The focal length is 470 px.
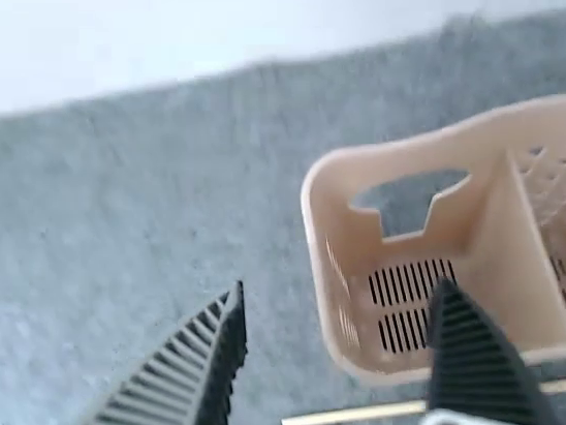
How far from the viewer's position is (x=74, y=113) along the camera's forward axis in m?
0.39

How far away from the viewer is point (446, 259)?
0.29 meters

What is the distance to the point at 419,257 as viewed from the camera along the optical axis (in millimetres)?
293

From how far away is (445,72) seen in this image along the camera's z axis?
1.094 ft

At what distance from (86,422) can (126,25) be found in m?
0.33

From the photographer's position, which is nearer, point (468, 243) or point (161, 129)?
point (468, 243)

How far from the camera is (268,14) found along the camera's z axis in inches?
13.89

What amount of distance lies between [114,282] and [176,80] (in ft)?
0.56

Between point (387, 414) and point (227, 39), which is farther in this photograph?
point (227, 39)

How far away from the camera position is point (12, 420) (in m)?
0.32

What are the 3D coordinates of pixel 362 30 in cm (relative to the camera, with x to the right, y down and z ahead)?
(5.9, -13.6, 35.5)

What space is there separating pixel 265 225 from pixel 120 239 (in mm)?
112

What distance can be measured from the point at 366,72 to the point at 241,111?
9.7 centimetres

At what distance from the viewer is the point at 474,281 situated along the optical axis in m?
0.28

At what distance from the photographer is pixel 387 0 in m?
0.34

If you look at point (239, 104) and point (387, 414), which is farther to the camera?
point (239, 104)

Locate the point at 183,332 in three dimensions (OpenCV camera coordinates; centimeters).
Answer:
(-2.3, 2.7, 10.6)

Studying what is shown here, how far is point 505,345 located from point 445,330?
12 millimetres

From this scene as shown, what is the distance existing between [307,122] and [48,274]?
224 mm

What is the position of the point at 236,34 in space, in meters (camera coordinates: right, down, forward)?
(-0.036, -0.136, 0.365)

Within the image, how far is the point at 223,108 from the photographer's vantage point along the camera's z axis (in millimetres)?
364
